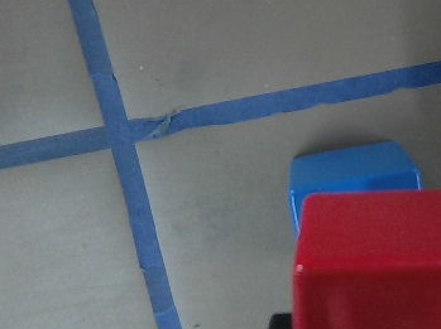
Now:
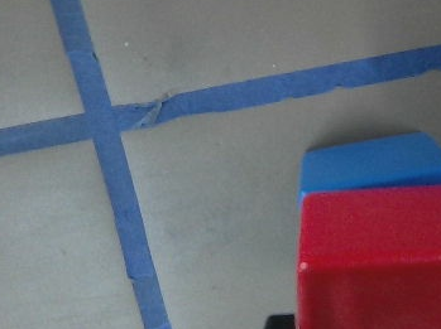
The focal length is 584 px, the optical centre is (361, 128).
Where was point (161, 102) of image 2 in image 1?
[170, 117]
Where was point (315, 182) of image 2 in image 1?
[302, 184]
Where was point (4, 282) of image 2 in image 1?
[32, 273]
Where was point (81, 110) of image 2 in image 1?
[101, 123]
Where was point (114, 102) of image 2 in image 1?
[130, 117]
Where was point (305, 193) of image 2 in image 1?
[294, 194]
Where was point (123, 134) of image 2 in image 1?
[137, 144]
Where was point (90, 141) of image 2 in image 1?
[108, 150]
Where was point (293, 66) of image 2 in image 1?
[282, 85]
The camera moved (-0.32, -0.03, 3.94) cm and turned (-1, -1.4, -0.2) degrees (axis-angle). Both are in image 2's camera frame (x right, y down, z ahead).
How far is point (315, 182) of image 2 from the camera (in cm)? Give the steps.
Match in image 1: (302, 184)
Lens distortion: small
Corrected for the turn = (302, 184) rotated by (1, 1.4, 0.2) degrees = (316, 173)
Parallax in y = 173 − 182 = -9 px, too small to triangulate
Depth by eye ≈ 18.2 cm
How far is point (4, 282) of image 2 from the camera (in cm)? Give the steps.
Match in image 1: (32, 273)
Lens distortion: small
Corrected for the turn = (32, 273) rotated by (1, 1.4, 0.2) degrees = (51, 259)
Parallax in x = 51 − 4 = 47 px
Pixels from centre = 51 − 361 = -310 px
Depth = (focal length × move right − pixels from centre × move ahead) / parallax = (584 × (-0.32) − (-310) × 3.94) / 47 = (-186.88 − (-1221.4)) / 47 = 1034.52 / 47 = 22.0 cm
